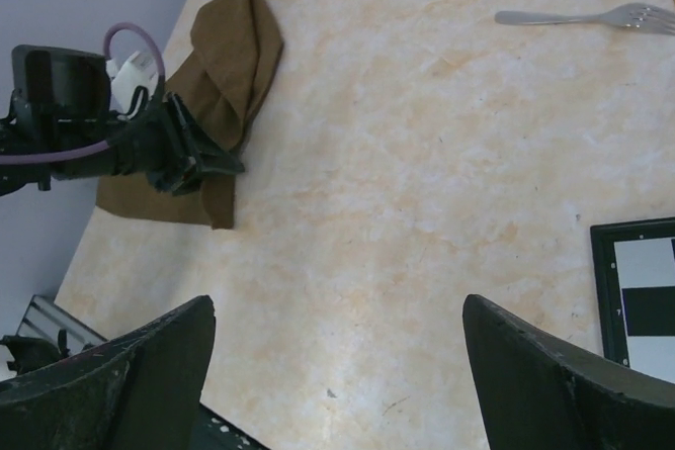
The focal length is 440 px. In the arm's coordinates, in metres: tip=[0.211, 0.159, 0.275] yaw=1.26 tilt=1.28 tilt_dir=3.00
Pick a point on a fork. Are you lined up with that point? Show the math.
Fork: pixel (589, 17)
Going straight down, the gripper lands at: (495, 368)
Error right in the picture: about 0.128 m
Error up in the picture: about 0.317 m
Picture right, in the arm's axes = (cos(yaw), sin(yaw)) = (cos(1.26), sin(1.26)) = (0.306, 0.952)
Picture up, in the arm's axes = (-sin(yaw), cos(yaw)) = (-0.952, 0.306)
Move = error right * picture right + error up * picture up = 0.128 * (0.306, 0.952) + 0.317 * (-0.952, 0.306) = (-0.263, 0.219) m
Goal = tip + move = (0.211, 0.159) + (-0.263, 0.219) = (-0.052, 0.378) m
Length of the move = sqrt((-0.263)^2 + 0.219^2) = 0.342 m
Lined up (within 0.02 m)? 0.342 >= 0.02, so no
